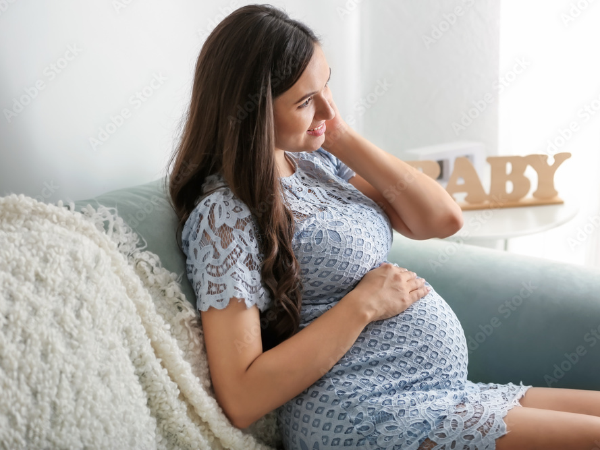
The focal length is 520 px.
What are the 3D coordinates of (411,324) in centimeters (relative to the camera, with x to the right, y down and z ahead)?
(21, 19, 98)

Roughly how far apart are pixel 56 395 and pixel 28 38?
0.68m

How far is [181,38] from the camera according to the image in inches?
52.0

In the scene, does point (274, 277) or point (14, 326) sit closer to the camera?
point (14, 326)

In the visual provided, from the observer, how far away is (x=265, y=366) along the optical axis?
855 millimetres

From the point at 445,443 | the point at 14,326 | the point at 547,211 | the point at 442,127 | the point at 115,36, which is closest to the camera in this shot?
the point at 14,326

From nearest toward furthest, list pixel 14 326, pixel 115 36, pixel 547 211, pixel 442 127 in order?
pixel 14 326 < pixel 115 36 < pixel 547 211 < pixel 442 127

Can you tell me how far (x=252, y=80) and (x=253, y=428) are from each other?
617mm

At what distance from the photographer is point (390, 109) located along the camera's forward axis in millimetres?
2123

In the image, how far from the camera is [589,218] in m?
1.97

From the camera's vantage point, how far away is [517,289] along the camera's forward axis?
45.5 inches

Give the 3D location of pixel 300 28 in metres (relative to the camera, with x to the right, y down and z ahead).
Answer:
(0.00, -0.37, 0.98)

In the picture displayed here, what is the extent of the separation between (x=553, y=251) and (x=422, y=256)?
108 cm

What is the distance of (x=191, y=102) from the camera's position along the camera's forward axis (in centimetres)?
101

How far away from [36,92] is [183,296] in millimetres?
490

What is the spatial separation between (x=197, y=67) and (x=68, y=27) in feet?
0.93

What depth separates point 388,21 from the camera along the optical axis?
2037mm

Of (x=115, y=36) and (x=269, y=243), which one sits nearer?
(x=269, y=243)

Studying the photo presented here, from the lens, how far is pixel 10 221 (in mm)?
770

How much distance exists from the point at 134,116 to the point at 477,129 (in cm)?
137

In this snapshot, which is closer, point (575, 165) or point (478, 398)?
point (478, 398)

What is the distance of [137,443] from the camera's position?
2.43 feet

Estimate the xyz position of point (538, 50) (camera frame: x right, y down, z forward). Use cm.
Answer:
(87, -63, 190)
